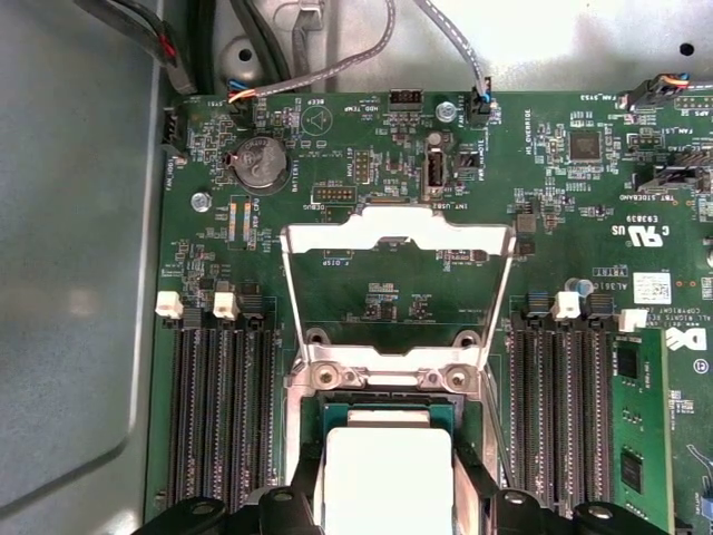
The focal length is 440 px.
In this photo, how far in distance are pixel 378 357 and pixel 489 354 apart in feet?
0.137

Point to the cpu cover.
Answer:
(397, 226)

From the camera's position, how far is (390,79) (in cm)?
18.6

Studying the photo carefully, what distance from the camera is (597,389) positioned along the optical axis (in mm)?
152

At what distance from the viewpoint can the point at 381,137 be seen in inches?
6.71

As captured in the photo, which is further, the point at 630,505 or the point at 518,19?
the point at 518,19

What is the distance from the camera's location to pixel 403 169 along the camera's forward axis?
0.553ft

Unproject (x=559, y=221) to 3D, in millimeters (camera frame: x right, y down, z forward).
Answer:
(75, -19, 163)

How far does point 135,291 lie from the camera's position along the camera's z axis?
6.34 inches

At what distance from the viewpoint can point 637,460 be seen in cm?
13.6

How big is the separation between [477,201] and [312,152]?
2.60 inches

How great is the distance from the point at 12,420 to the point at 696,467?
0.694 feet

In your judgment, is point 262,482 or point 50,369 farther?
point 262,482

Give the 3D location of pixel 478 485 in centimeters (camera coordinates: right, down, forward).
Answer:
(3.3, 5.8, 11.9)

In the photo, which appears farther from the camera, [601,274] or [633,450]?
[601,274]

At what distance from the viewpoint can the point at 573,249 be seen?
0.162m

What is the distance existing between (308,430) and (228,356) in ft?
0.131

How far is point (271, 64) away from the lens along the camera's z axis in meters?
0.186
